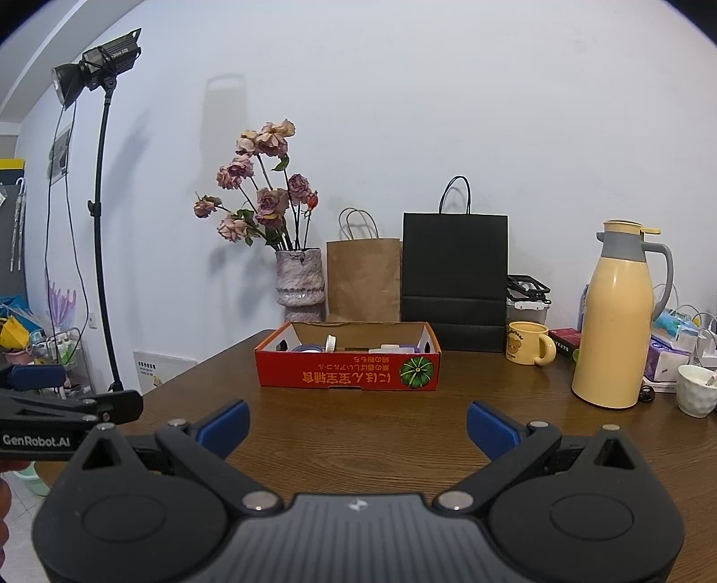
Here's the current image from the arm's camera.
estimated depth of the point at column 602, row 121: 62.6 cm
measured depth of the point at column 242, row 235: 79.3 cm
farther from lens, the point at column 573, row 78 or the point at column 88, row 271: the point at column 88, row 271
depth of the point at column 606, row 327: 43.0 cm
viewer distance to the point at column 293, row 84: 83.0 cm
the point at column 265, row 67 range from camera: 83.3 cm
